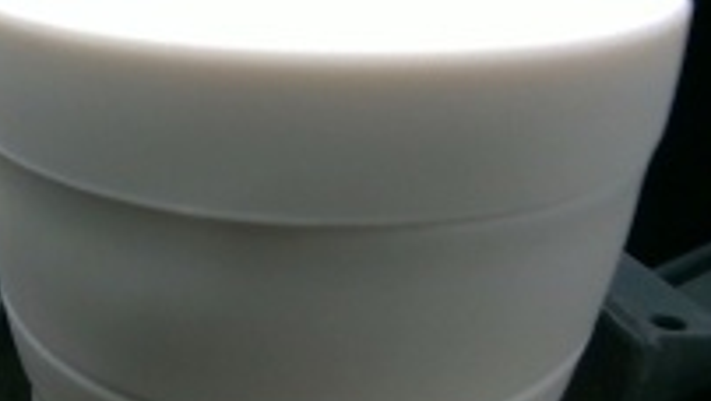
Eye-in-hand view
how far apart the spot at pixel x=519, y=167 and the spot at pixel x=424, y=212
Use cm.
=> It comes to 0.7 centimeters.
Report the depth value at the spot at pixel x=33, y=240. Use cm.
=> 5.7 centimeters, roughly.
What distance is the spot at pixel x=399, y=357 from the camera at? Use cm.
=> The spot at pixel x=399, y=357 sits about 5.8 centimeters away.
